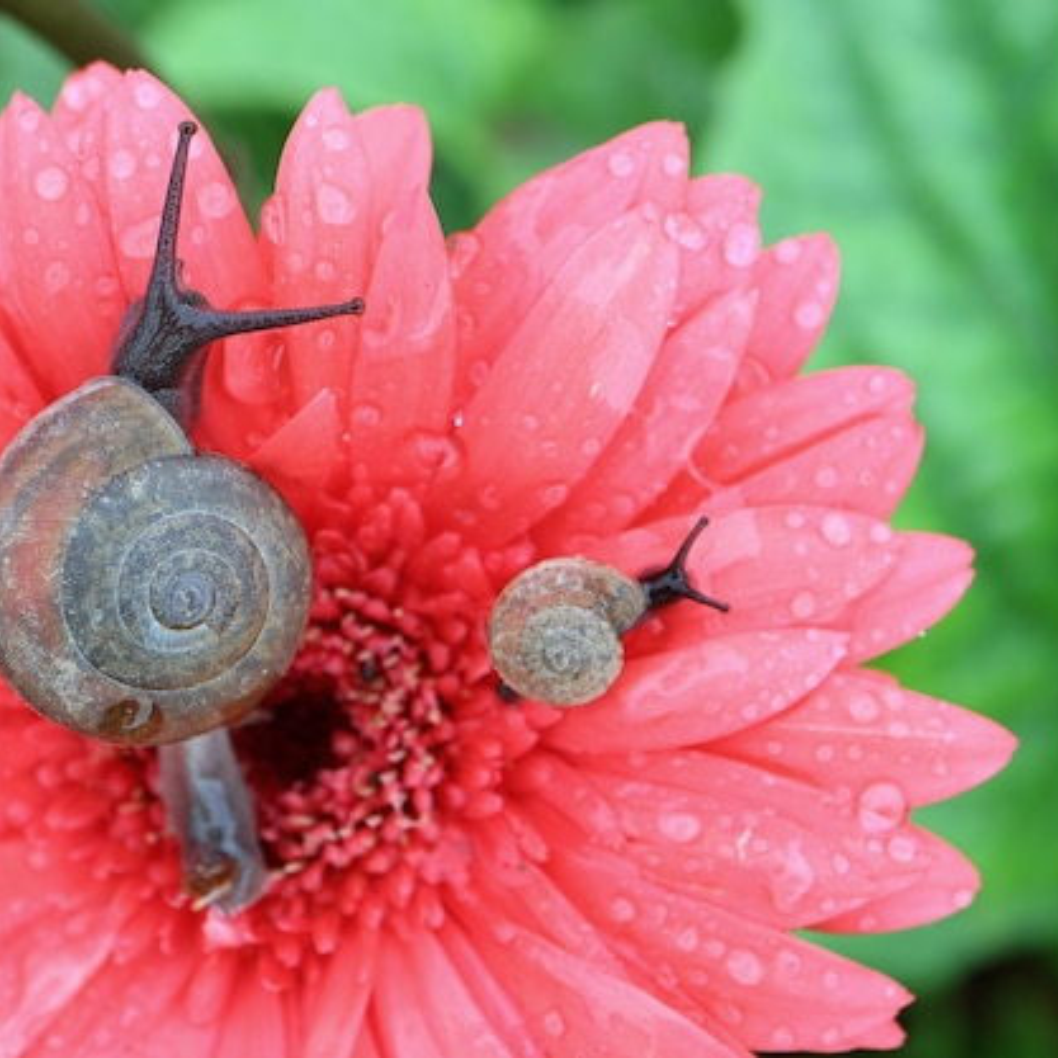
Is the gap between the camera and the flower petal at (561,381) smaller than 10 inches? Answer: Yep
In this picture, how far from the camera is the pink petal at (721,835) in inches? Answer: About 8.0 inches
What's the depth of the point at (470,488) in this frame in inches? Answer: About 8.3 inches
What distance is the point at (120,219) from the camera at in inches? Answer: About 8.0 inches
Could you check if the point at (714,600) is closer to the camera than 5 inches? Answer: Nope
